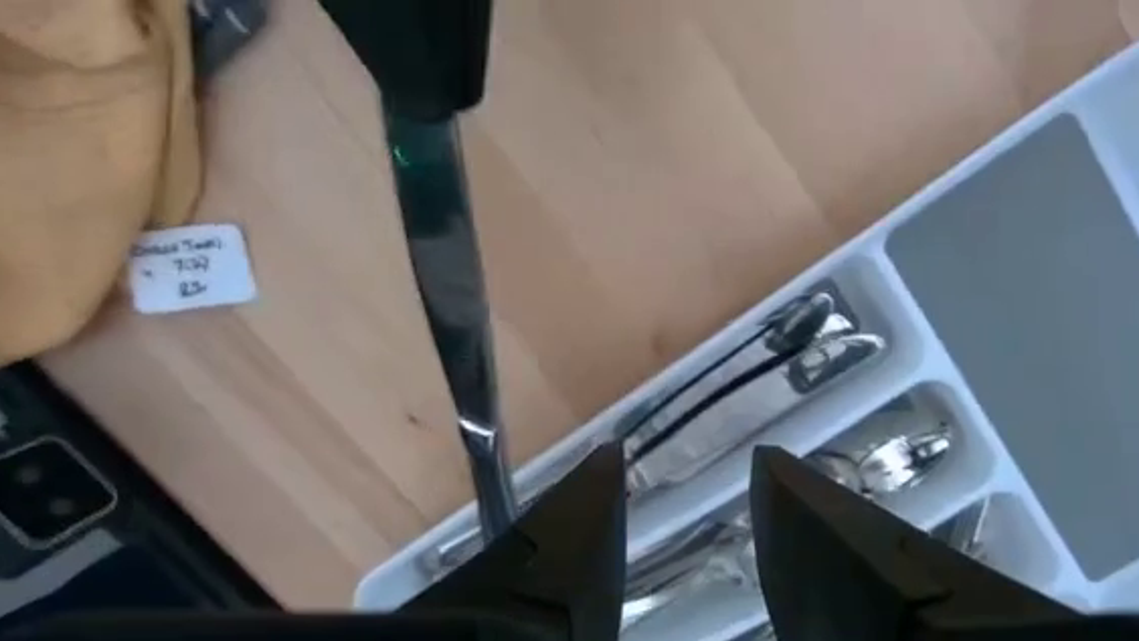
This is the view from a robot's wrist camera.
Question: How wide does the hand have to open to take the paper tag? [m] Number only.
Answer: 0.036

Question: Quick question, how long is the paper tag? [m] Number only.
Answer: 0.050

